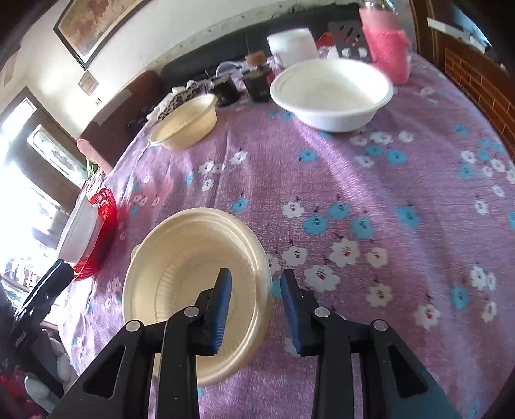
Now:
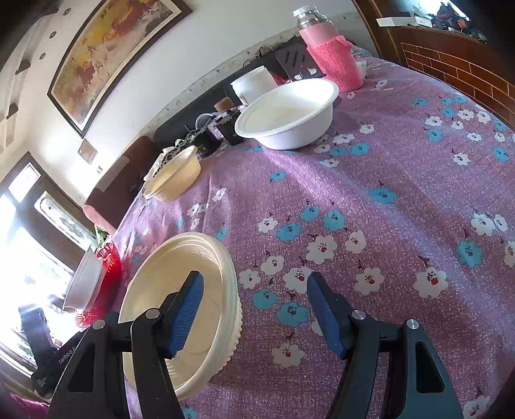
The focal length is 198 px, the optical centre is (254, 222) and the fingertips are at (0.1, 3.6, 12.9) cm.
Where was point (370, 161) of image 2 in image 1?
[404, 175]
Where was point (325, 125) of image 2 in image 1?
[368, 119]
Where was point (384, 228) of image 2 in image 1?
[407, 258]
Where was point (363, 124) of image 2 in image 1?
[403, 130]
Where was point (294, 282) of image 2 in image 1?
[314, 279]
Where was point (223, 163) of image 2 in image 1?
[245, 121]
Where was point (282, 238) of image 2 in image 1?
[307, 229]
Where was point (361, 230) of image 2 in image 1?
[385, 249]
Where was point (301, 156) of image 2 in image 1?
[339, 146]
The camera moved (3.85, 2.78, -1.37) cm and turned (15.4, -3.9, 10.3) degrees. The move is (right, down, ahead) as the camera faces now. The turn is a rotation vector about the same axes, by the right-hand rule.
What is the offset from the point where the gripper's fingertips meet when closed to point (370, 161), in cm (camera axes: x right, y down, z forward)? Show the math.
Match in image 1: (404, 175)
Lens distortion: too large to triangulate
Depth: about 17.0 cm
Right of the camera: about 11.9 cm
Down from the camera: about -6.2 cm
Offset = (right, down, depth) - fingertips = (11.9, -6.2, 17.0) - (0.1, 3.6, 12.9) = (11.8, -9.8, 4.1) cm
Would the fingertips close on that exact spot? no
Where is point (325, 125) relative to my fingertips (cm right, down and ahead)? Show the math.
Match in image 1: (368, 119)
Lens distortion: too large to triangulate
Depth: about 20.9 cm
Right of the camera: about 8.6 cm
Down from the camera: about -11.7 cm
Offset = (right, down, depth) - fingertips = (8.6, -11.7, 20.9) - (0.1, 3.6, 12.9) = (8.5, -15.3, 8.0) cm
Would the fingertips close on that exact spot? no
